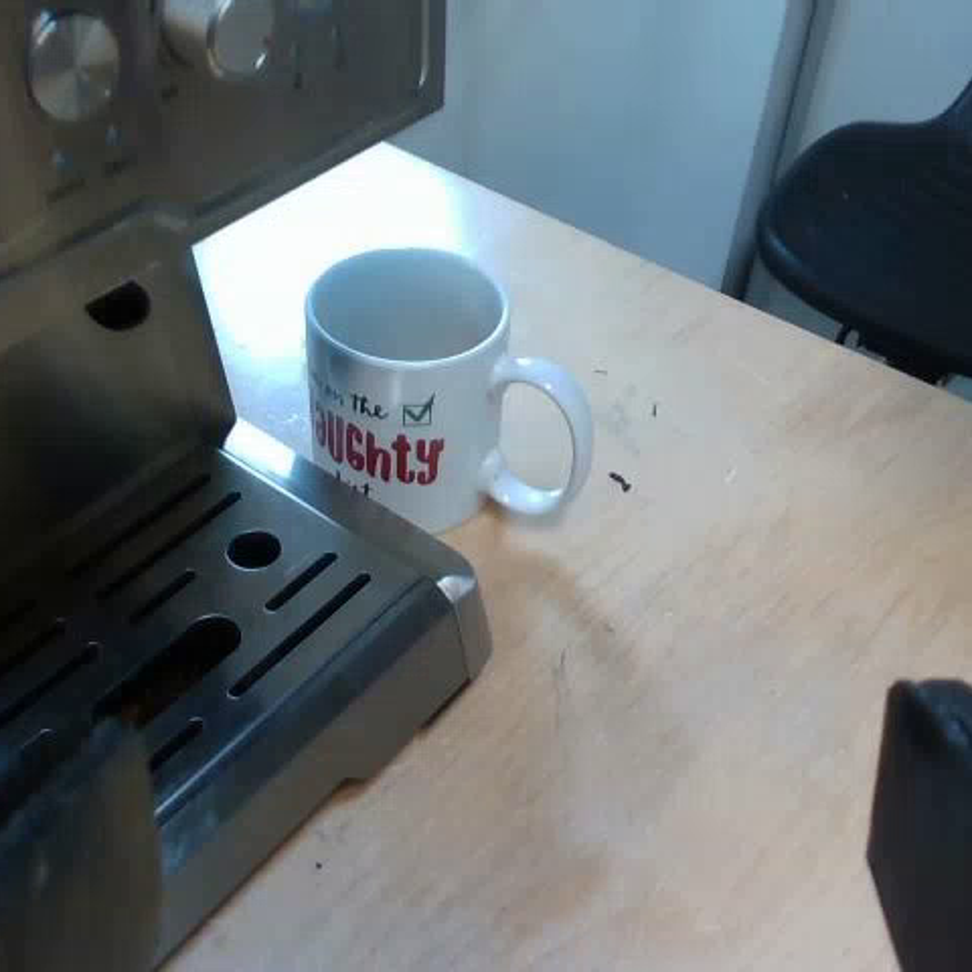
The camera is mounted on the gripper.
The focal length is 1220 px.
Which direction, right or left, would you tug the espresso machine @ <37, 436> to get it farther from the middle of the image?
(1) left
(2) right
1
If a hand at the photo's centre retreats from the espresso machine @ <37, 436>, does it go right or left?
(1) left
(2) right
2
